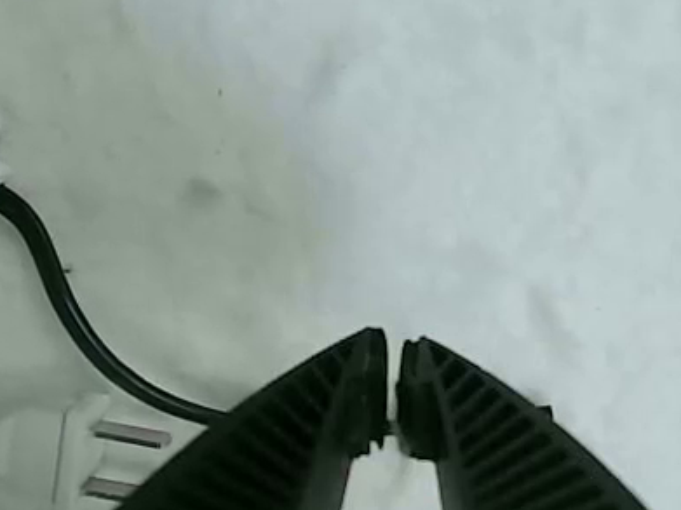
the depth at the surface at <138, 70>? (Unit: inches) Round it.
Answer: 6
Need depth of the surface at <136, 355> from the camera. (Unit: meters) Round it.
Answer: 0.17
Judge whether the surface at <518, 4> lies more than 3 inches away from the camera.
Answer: yes
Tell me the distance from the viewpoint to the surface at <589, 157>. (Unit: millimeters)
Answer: 150
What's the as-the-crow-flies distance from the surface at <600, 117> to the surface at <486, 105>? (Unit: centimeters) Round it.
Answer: 2
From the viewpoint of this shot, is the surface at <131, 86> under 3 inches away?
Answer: no
